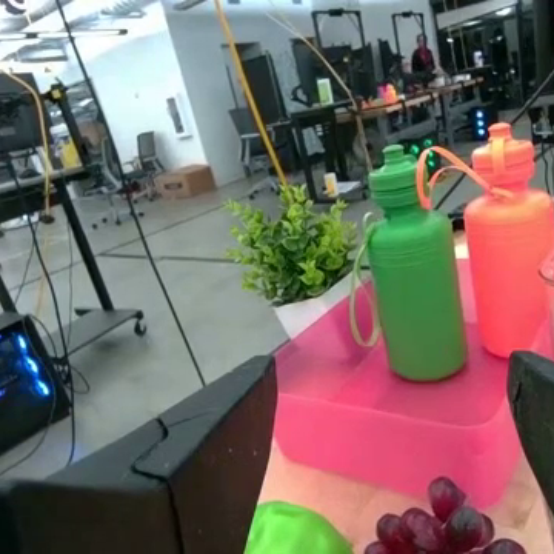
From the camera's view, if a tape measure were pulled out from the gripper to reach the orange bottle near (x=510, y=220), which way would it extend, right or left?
right
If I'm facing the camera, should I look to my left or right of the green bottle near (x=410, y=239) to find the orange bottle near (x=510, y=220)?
left
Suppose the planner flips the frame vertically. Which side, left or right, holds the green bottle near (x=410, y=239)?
right
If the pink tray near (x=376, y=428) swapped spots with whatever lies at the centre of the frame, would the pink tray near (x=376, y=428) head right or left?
left
